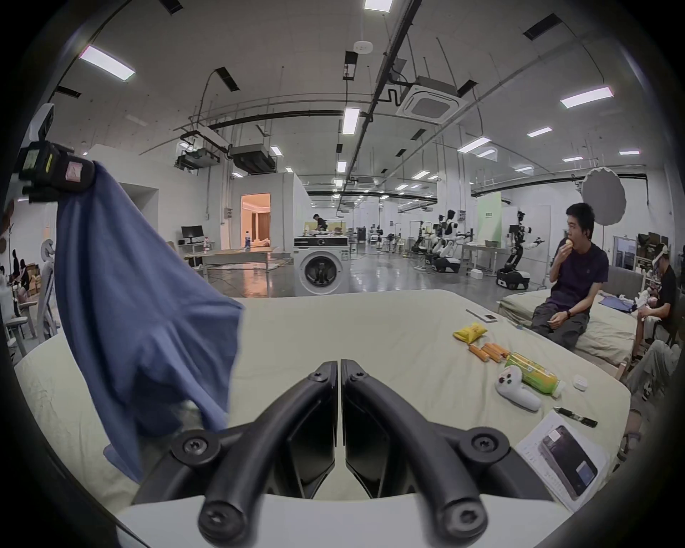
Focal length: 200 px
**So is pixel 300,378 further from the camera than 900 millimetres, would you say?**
no

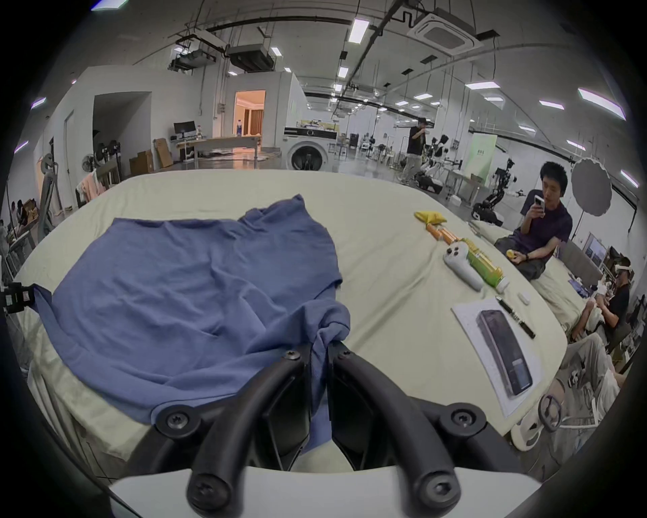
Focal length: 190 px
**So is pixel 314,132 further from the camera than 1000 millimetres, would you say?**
yes

